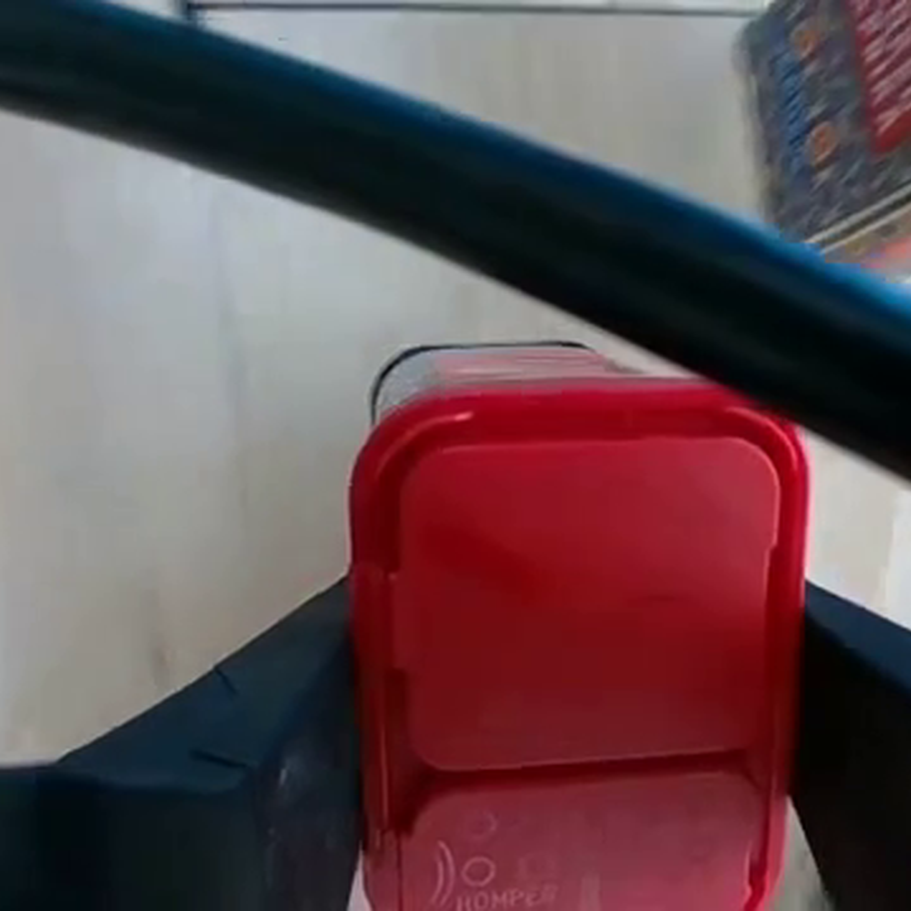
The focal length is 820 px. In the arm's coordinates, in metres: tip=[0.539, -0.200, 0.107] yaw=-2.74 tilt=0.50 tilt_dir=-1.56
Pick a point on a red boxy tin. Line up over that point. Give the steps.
Red boxy tin: at (578, 489)
Going straight down, the gripper lands at: (576, 599)
Error right in the image ~ -0.009 m
Error up in the image ~ 0.012 m
Image right, in the arm's axes = (cos(yaw), sin(yaw)) = (cos(-2.74), sin(-2.74)) = (-0.920, -0.391)
Image up, in the arm's axes = (-sin(yaw), cos(yaw)) = (0.391, -0.920)
Move = error right * image right + error up * image up = -0.009 * (-0.920, -0.391) + 0.012 * (0.391, -0.920) = (0.013, -0.008) m
New position = tip + move = (0.539, -0.200) + (0.013, -0.008) = (0.552, -0.208) m
Length of the move = sqrt(0.013**2 + (-0.008)**2) = 0.015 m
Lined up to begin with (within 0.02 m)? 0.015 < 0.02, so yes
